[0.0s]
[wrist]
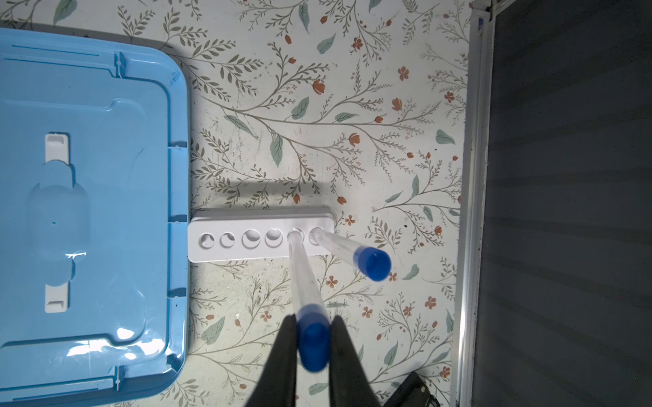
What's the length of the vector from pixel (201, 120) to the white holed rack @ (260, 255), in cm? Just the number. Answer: 15.6
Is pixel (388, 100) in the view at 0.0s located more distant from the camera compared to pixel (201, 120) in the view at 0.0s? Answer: Yes
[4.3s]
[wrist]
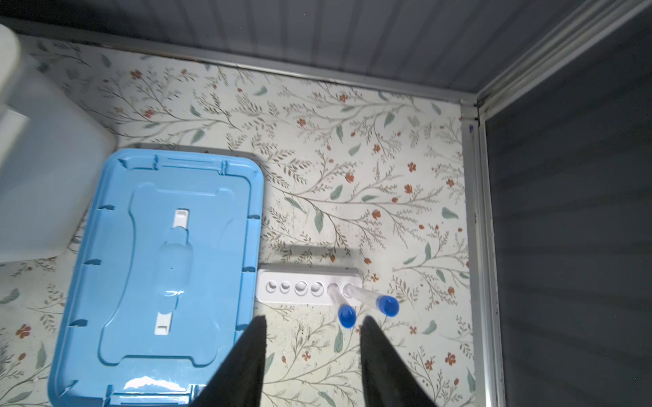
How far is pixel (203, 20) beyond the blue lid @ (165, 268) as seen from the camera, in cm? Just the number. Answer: 5.6
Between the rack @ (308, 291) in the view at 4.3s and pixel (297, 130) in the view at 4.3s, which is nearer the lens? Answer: rack @ (308, 291) in the view at 4.3s
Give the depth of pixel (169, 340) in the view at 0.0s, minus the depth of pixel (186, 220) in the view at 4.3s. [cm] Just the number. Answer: -10.2
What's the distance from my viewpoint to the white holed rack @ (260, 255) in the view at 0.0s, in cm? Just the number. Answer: 22.3
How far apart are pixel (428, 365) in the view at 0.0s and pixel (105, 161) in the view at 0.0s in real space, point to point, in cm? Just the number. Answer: 45.4
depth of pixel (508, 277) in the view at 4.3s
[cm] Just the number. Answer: 40.3
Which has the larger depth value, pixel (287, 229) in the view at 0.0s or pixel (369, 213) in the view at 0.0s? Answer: pixel (369, 213) in the view at 0.0s
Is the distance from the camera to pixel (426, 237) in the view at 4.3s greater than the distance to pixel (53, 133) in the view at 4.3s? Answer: Yes
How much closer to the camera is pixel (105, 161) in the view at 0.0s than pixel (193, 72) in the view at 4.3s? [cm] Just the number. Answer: 17.7
